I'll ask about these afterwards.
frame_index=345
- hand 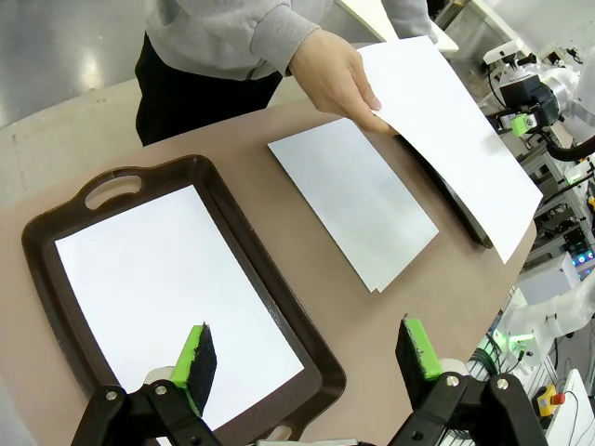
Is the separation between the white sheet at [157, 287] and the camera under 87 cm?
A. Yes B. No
A
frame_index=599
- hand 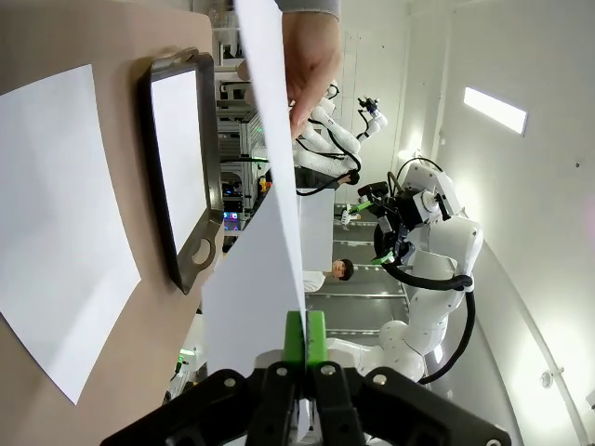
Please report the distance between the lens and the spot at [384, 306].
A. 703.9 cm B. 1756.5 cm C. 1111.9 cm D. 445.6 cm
D
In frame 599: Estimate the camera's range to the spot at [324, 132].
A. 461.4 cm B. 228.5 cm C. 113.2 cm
B
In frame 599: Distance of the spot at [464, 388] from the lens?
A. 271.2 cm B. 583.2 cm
A
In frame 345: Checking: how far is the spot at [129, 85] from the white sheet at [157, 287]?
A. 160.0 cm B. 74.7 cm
A
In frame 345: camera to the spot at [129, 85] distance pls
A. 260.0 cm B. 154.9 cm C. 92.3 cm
B
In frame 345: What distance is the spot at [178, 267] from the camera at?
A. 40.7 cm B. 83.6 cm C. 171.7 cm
A
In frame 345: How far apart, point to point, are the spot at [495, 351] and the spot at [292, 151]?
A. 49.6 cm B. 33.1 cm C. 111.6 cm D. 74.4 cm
D
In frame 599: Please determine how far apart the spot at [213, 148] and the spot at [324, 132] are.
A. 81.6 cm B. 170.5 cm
B
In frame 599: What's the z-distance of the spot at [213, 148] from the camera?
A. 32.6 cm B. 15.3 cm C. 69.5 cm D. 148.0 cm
C
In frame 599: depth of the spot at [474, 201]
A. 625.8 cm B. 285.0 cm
B
